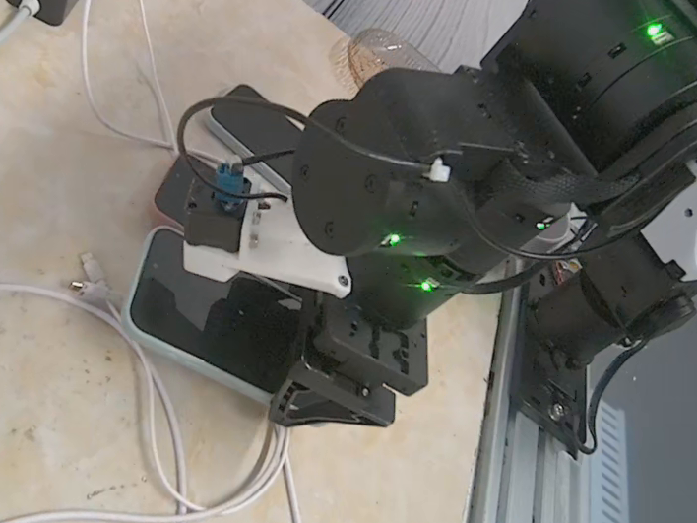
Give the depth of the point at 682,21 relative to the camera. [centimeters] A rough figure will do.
It's 24 cm away.
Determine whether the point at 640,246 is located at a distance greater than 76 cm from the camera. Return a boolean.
false
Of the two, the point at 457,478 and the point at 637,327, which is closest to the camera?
I'd say the point at 457,478.
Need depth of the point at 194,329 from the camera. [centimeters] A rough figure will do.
The camera is 41 cm from the point at 194,329.
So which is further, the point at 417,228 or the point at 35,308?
The point at 35,308 is further.
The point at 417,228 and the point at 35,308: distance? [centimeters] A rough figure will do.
Roughly 24 cm in a straight line.
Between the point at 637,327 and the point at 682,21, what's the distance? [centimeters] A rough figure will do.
I'd say 37 cm.
